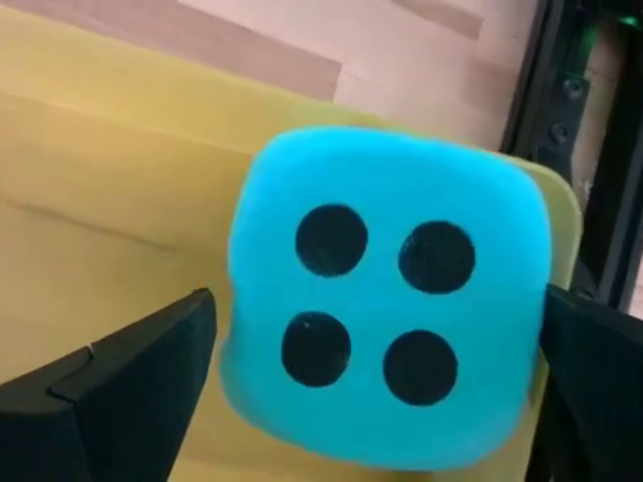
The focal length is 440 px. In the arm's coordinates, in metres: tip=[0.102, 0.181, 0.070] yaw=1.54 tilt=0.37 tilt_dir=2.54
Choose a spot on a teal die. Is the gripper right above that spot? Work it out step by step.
Teal die: pixel (386, 297)
Going straight down, the gripper lands at: (389, 312)
Offset right in the picture ~ -0.001 m
Offset up in the picture ~ 0.004 m
Picture right, in the arm's axes = (cos(yaw), sin(yaw)) = (cos(1.54), sin(1.54)) = (0.031, 1.000)
Picture up, in the arm's axes = (-sin(yaw), cos(yaw)) = (-1.000, 0.031)
Move = offset right * picture right + offset up * picture up = -0.001 * (0.031, 1.000) + 0.004 * (-1.000, 0.031) = (-0.004, -0.001) m
Target = tip + move = (0.102, 0.181) + (-0.004, -0.001) = (0.098, 0.180) m
Distance to move = sqrt((-0.004)**2 + (-0.001)**2) = 0.004 m
Lined up (within 0.02 m)? 0.004 < 0.02, so yes
